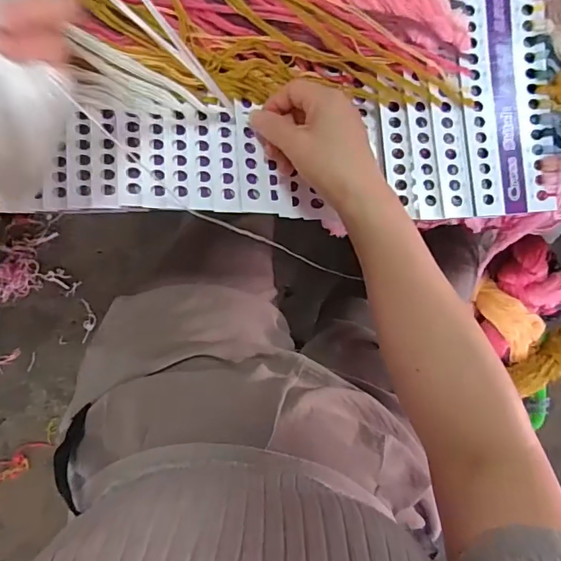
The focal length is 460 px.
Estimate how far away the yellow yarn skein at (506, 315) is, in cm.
90.1
